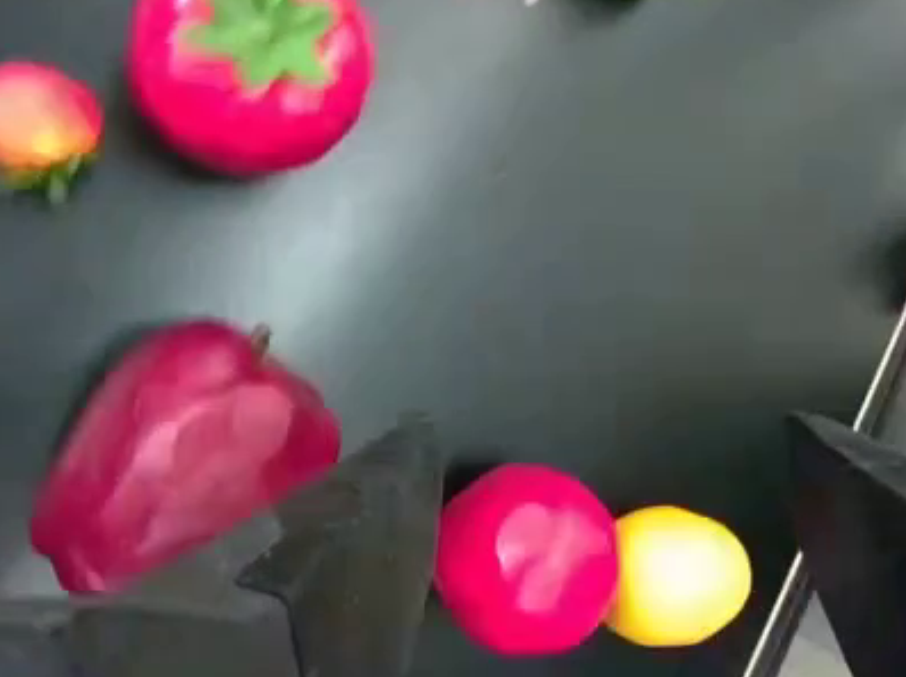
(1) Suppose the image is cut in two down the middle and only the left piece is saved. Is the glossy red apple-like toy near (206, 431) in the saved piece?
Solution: Yes.
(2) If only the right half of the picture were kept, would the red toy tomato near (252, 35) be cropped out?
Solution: Yes.
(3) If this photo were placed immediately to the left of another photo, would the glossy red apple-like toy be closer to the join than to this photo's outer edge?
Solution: No.
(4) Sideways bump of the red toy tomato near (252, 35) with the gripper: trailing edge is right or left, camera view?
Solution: Right.
